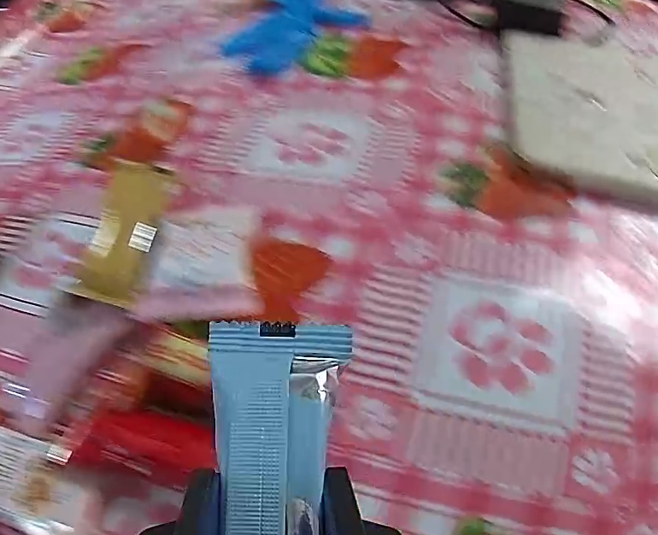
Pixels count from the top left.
Operator: What's the z-distance of the surface at (414,395) from the camera (metres)? Format: JSON
Robot: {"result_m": 0.212}
Operator: Is the gold packet near (120,235) or the light blue snack bar packet near (266,517) the nearer one? Format: JSON
Robot: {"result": "light blue snack bar packet"}
Operator: How much farther away does the surface at (542,16) sit than the surface at (16,322) (metres)? Format: JSON
Robot: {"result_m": 0.134}
Operator: what's the real distance the pink strawberry tablecloth near (565,363) to the surface at (208,453)
Use metres. Format: JSON
Robot: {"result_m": 0.157}
Operator: From this vantage point, how far off is the pink strawberry tablecloth near (565,363) (metres)? Format: JSON
Robot: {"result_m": 0.215}
